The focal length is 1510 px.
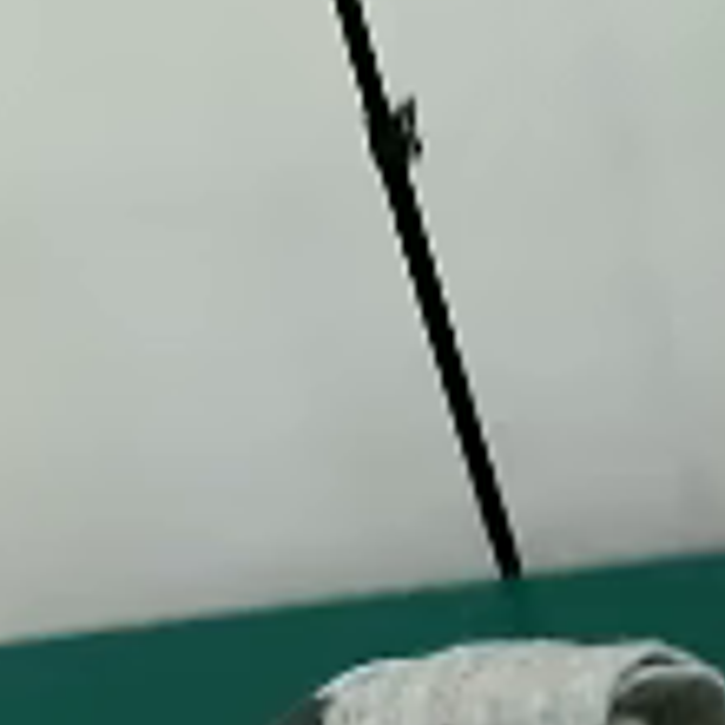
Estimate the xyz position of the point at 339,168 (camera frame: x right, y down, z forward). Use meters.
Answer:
(-0.015, -0.117, 0.929)

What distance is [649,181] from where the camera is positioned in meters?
0.918

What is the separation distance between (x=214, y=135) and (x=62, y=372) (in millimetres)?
202

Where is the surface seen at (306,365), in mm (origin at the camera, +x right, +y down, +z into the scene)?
(-37, 2, 999)

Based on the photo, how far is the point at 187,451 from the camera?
1.040 m

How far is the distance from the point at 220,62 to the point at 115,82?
65mm

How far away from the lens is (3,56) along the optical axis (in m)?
0.905

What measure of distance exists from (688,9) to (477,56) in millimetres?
117

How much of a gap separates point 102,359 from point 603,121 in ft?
1.165

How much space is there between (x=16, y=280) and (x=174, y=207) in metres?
0.120

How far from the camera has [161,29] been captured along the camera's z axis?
89.1 centimetres

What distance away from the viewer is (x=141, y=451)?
104.2cm

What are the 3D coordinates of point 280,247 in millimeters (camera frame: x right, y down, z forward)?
(-52, -72, 957)

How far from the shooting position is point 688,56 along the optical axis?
0.880m

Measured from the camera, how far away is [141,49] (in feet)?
2.946

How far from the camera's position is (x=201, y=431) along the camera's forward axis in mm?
1030

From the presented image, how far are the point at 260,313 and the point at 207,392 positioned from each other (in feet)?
0.237

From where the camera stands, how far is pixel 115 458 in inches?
41.18
